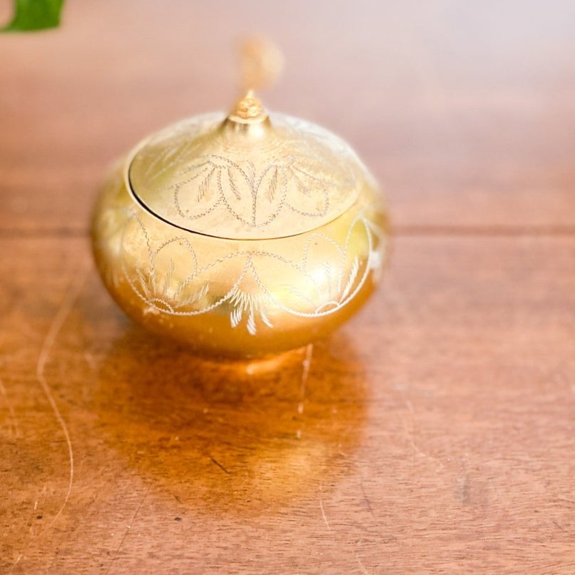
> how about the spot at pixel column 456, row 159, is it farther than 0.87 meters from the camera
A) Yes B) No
B)
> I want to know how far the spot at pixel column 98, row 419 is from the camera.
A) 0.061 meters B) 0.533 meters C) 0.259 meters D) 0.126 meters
B)
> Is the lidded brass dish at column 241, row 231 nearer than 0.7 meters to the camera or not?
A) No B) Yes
B)
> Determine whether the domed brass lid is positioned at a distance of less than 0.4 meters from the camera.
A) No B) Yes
A)
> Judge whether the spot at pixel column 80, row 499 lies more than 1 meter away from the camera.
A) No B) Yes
A)
